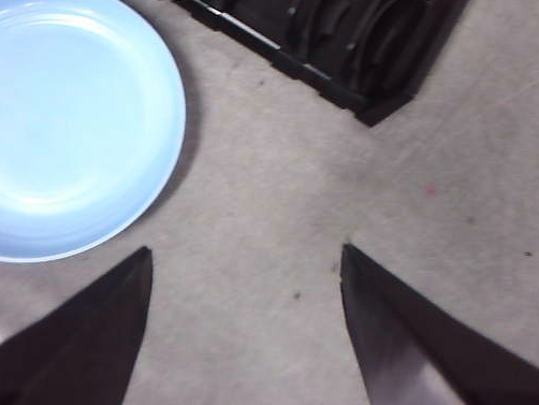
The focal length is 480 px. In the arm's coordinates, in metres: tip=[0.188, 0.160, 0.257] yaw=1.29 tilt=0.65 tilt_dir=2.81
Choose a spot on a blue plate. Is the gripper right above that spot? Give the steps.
Blue plate: pixel (40, 98)
Spot straight below the gripper: (230, 274)
Offset right in the image ≈ -0.142 m
Offset up in the image ≈ 0.122 m
Image right, in the arm's axes = (cos(yaw), sin(yaw)) = (cos(1.29), sin(1.29)) = (0.277, 0.961)
Image up, in the arm's axes = (-sin(yaw), cos(yaw)) = (-0.961, 0.277)
Move = offset right · image right + offset up · image up = -0.142 · (0.277, 0.961) + 0.122 · (-0.961, 0.277) = (-0.157, -0.103) m
Target = tip + move = (0.188, 0.160) + (-0.157, -0.103) = (0.031, 0.057) m
Distance to move = √((-0.157)² + (-0.103)²) = 0.188 m
Lined up (within 0.02 m)? 0.188 ≥ 0.02, so no
